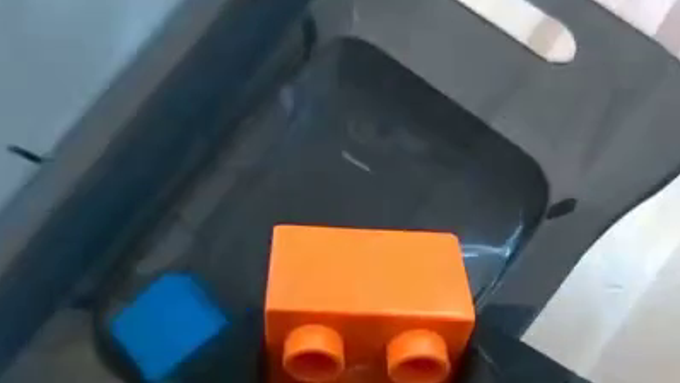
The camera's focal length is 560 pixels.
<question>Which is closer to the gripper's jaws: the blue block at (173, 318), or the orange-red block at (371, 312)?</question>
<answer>orange-red block</answer>
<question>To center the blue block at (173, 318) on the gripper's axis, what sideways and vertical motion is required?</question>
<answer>2.2 inches left and 1.4 inches down</answer>
